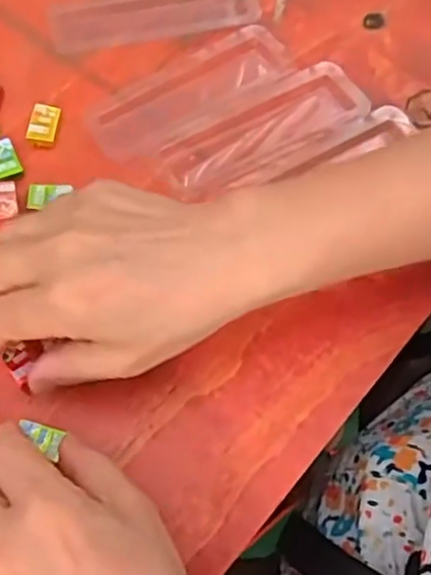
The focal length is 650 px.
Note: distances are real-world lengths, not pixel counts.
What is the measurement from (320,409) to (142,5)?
0.290m

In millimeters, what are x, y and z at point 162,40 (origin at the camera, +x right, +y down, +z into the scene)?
(-36, -162, 426)

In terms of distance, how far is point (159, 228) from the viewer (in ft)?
0.920

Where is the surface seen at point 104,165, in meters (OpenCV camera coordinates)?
(-0.067, -0.072, 0.380)

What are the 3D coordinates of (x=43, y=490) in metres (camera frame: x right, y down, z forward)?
(-0.066, 0.077, 0.241)

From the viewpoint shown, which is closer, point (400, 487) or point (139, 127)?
point (400, 487)

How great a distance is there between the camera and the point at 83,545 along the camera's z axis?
0.768ft

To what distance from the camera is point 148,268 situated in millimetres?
269

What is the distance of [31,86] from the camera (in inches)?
15.96

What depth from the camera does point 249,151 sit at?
0.400 m

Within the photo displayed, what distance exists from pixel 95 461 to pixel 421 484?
0.580 ft

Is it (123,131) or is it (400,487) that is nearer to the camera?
(400,487)

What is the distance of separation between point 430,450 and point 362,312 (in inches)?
3.24

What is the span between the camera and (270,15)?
444 millimetres

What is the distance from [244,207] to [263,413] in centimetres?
10.9

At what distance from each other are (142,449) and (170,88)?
0.744ft

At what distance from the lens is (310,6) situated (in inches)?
17.92

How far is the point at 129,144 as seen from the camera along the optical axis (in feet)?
1.280

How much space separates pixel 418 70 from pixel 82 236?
0.276m

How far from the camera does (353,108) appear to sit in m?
0.411
